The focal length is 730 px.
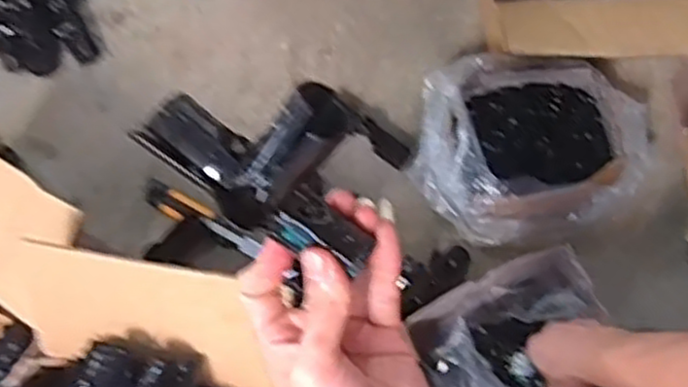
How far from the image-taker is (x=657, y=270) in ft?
2.702

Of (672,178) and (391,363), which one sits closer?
(391,363)

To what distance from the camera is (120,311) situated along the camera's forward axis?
724 mm

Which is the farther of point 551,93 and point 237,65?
point 237,65

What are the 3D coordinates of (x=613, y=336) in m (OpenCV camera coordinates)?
(0.238, 0.126, 0.617)

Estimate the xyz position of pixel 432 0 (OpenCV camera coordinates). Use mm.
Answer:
(127, -269, 1008)

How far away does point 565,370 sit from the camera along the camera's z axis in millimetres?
667

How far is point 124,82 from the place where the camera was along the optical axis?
3.459 ft

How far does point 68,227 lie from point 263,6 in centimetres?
45.1

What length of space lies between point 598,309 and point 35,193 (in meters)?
0.596

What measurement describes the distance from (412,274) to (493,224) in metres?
0.114

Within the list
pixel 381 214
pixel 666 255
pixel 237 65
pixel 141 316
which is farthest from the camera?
pixel 237 65

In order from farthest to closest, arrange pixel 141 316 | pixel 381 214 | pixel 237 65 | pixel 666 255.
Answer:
pixel 237 65
pixel 666 255
pixel 141 316
pixel 381 214

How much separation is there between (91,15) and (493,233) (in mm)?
676

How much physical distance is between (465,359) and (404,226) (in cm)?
22.5

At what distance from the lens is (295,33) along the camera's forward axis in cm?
104.3

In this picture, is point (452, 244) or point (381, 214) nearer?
point (381, 214)

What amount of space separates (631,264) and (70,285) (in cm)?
60.3

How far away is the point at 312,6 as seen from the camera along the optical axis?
1055 millimetres

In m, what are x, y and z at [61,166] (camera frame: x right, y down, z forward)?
(-0.376, -0.037, 1.060)

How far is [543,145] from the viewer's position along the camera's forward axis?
0.879 metres

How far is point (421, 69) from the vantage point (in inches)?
38.75

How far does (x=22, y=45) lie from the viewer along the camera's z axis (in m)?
1.070
